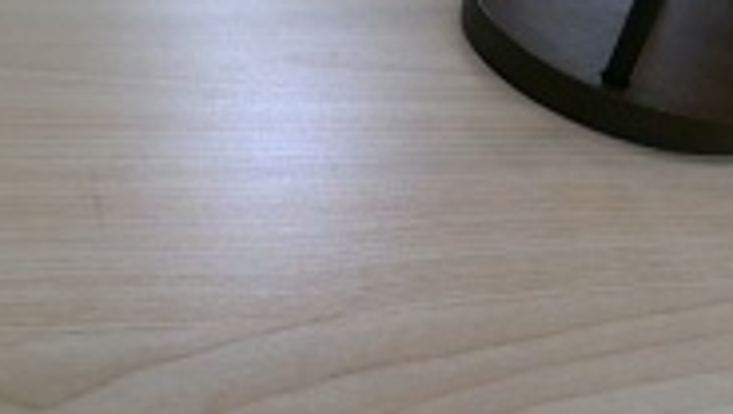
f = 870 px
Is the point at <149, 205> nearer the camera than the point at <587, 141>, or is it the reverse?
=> The point at <149, 205> is closer.
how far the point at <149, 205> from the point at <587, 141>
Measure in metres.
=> Roughly 0.118 metres in a straight line.
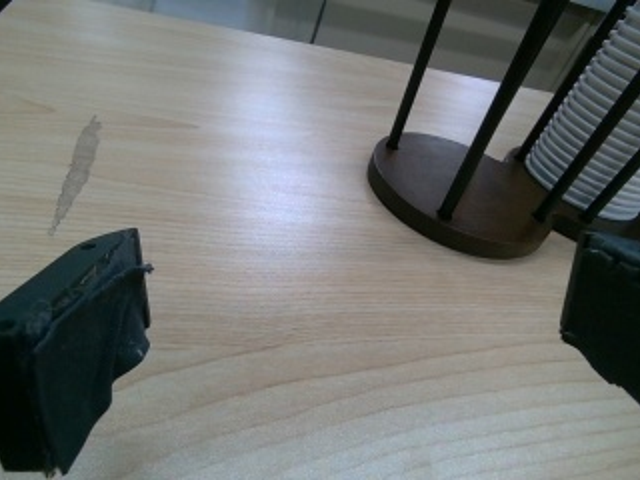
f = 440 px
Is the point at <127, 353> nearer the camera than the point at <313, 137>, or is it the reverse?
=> The point at <127, 353> is closer.
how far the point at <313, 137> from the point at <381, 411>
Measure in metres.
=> Roughly 0.179 metres in a straight line.
